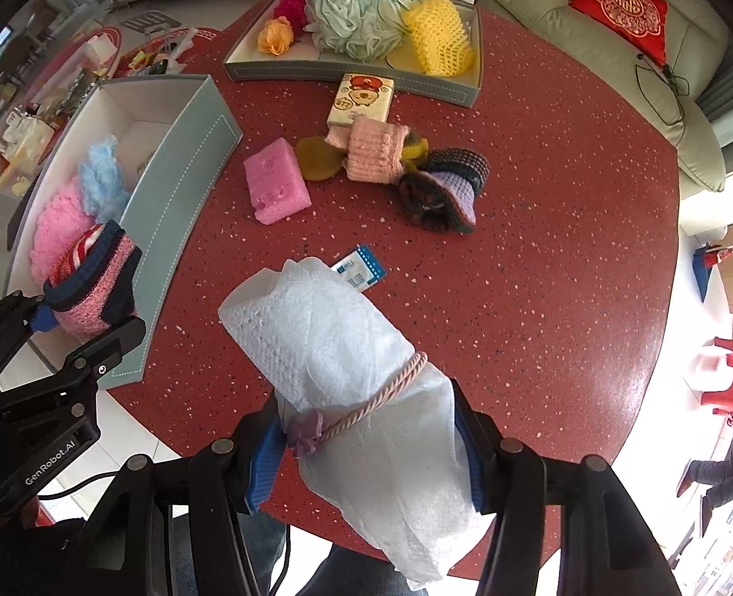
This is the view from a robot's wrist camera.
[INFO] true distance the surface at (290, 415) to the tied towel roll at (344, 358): 2.7 cm.
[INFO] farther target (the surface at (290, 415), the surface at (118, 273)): The surface at (118, 273).
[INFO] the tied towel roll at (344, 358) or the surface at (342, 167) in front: The tied towel roll at (344, 358).
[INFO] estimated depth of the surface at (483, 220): 27.3 cm.
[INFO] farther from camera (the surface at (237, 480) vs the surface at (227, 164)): The surface at (227, 164).
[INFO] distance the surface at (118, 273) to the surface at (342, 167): 21.7 cm.
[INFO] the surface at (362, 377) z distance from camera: 9.0 cm.
